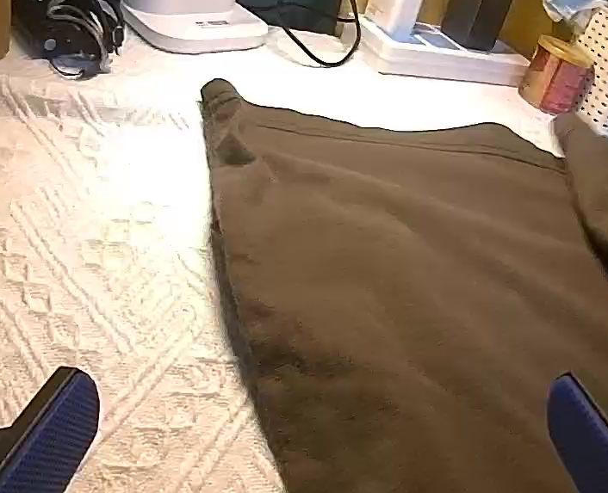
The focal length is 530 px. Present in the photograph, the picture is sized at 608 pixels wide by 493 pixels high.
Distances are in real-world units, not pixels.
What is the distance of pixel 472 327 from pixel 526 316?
3.6cm

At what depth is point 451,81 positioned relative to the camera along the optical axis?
438mm

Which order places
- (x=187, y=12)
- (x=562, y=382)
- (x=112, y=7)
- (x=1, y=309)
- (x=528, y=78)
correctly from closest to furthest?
(x=562, y=382), (x=1, y=309), (x=112, y=7), (x=187, y=12), (x=528, y=78)

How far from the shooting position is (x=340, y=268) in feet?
0.672

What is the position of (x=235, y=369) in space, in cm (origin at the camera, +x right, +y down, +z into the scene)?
(-2.4, 4.3, 17.9)

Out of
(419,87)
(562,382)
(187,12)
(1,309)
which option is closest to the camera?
(562,382)

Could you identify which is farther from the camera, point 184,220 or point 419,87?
point 419,87

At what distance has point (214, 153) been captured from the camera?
25.7cm

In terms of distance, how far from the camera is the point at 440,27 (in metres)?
0.457

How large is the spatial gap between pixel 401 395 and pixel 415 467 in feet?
0.088

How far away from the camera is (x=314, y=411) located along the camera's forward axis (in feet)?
0.521

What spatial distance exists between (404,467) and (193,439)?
0.214ft

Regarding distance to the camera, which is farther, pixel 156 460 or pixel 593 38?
pixel 593 38

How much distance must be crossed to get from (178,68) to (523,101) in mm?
318

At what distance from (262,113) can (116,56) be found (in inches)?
4.48

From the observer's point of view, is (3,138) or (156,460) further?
(3,138)

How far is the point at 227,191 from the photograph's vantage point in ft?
0.731

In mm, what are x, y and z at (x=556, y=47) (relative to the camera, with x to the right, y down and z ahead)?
(230, -180, 418)

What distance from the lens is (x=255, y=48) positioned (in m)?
0.380

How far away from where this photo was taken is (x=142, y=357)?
0.560ft

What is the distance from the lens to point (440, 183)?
28.1 cm

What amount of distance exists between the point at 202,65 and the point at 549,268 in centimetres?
25.2

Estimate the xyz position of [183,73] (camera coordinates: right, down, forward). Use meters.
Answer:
(-0.078, -0.110, 0.320)
